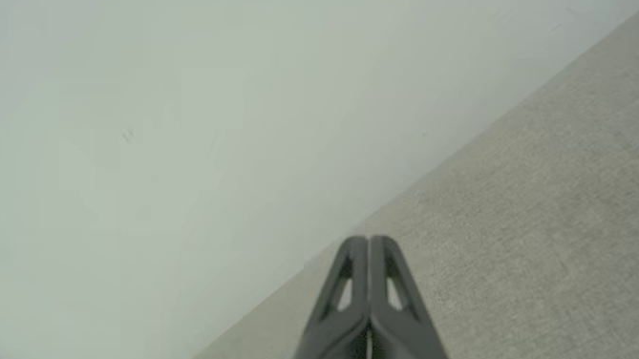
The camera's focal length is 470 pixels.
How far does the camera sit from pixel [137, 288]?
0.831 metres

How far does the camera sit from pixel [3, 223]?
0.797 metres

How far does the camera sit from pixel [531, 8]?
0.566 metres

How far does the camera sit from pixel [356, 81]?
0.628 metres

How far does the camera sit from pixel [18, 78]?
0.680 metres

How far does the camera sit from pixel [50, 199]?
0.764 metres

